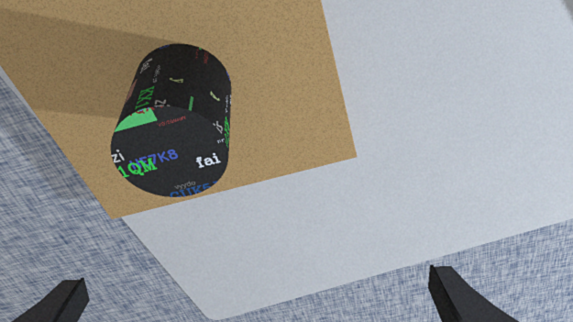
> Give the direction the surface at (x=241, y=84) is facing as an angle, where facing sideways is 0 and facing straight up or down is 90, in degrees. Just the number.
90
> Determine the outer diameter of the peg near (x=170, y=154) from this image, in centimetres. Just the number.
4.8
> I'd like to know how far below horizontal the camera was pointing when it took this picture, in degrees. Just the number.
51
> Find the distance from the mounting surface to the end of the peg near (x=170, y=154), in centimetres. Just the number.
5.6
